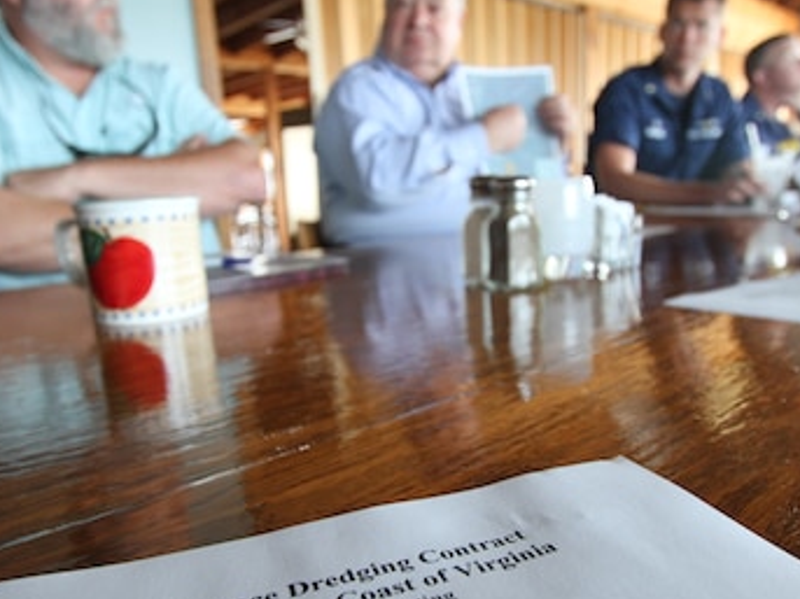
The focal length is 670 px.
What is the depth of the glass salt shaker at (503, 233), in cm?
59.1
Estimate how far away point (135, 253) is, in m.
0.511
